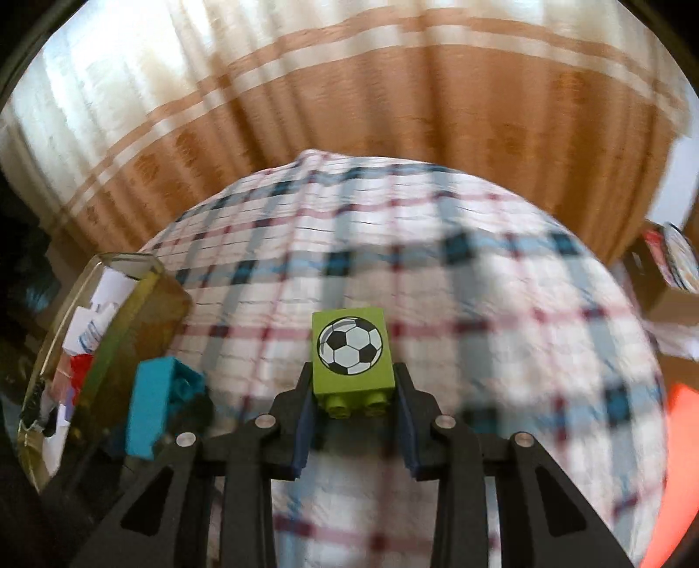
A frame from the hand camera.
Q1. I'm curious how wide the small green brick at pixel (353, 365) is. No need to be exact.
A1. Around 3 centimetres across.

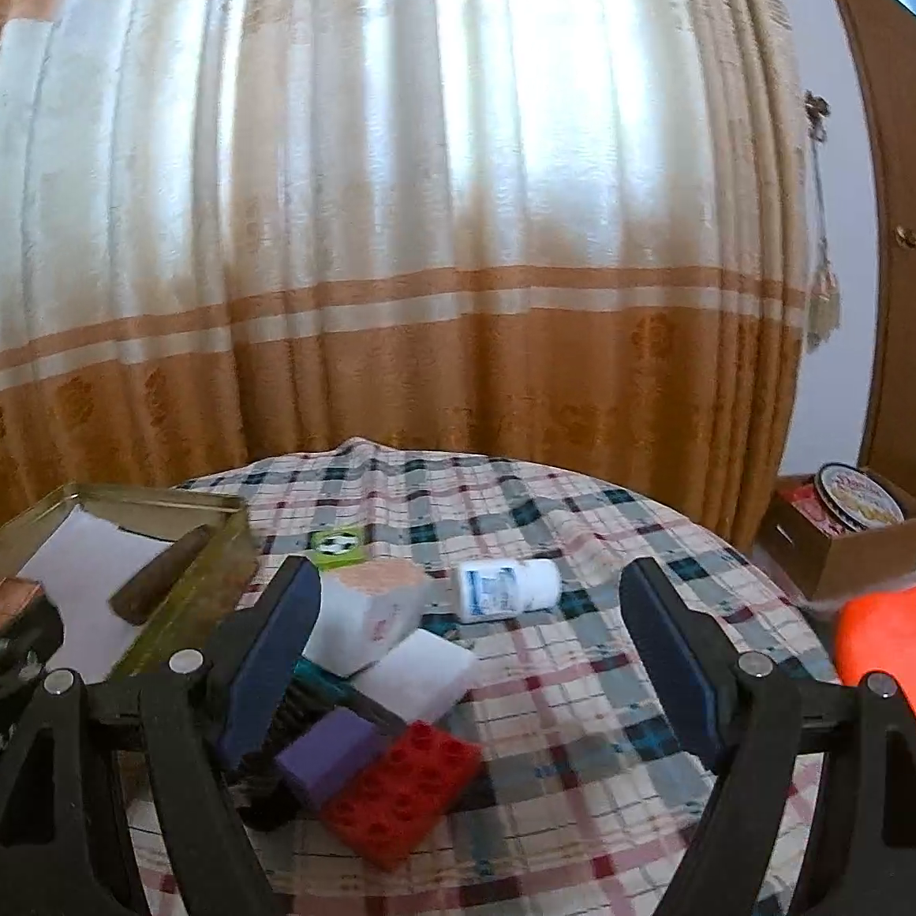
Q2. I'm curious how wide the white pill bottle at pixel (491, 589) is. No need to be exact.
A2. Around 3 centimetres across.

